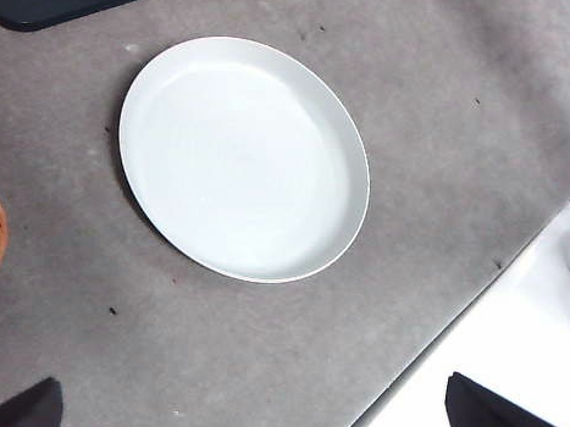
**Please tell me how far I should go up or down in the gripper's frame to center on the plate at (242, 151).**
Just 0.2 centimeters up.

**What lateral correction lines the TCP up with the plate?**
About 1.1 centimeters to the left.

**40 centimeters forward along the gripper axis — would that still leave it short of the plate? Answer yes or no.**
No.

